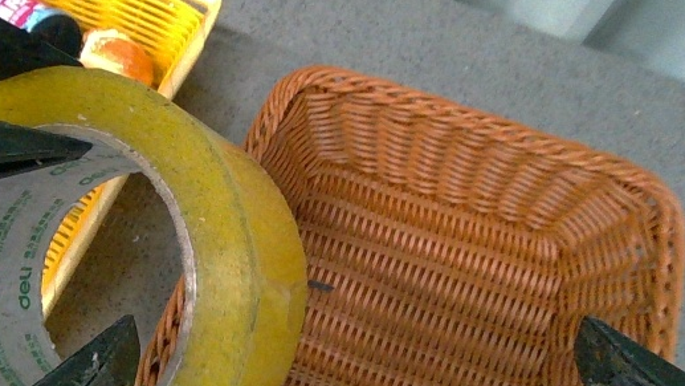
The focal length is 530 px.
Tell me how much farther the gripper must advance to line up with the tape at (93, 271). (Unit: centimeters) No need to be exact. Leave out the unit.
19

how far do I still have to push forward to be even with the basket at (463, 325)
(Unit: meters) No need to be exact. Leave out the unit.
0.16

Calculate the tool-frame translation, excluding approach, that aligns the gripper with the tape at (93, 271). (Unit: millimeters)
left by 141, down by 128

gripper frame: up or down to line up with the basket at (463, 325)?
down

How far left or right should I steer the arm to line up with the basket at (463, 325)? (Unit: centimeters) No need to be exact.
right by 9

